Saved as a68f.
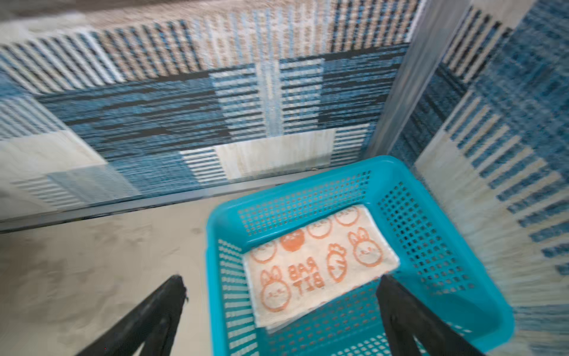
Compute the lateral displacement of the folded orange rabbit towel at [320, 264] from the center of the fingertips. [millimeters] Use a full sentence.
The arm's lateral step to align the jaws with the folded orange rabbit towel at [320, 264] is 73 mm right.
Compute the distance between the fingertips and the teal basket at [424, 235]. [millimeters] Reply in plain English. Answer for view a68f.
Straight-line range from the fingertips to the teal basket at [424, 235]: 329 mm.
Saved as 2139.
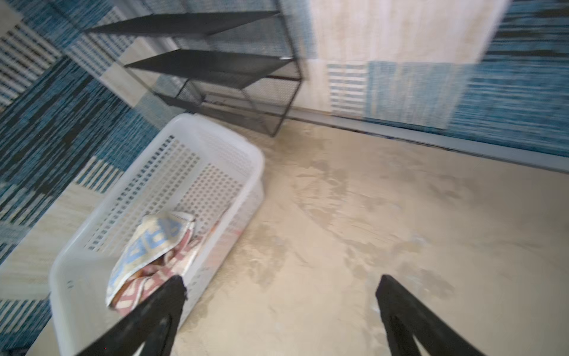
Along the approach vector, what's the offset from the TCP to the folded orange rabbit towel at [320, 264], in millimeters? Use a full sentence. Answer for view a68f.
For the fingertips to be even with the folded orange rabbit towel at [320, 264], the arm must advance 190 mm.
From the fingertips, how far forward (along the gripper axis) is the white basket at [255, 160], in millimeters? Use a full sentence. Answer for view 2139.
Only counting the approach direction, the white basket at [255, 160] is forward of the fingertip plane by 207 mm.
